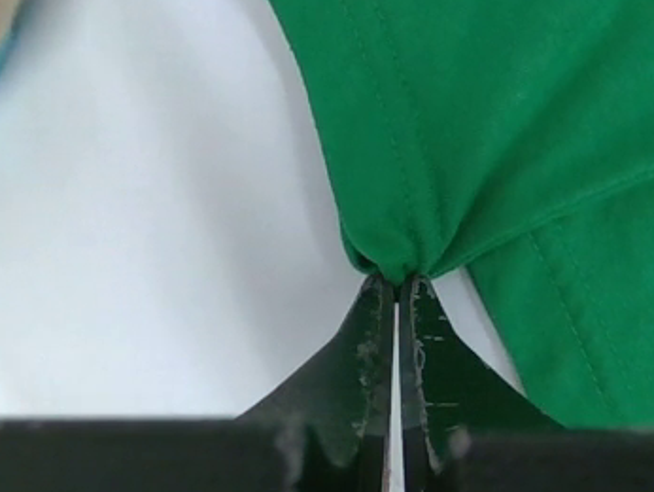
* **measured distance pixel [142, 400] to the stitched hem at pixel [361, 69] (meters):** 0.108
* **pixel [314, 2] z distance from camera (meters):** 0.149
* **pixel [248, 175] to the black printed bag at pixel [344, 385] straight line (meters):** Not in the image.
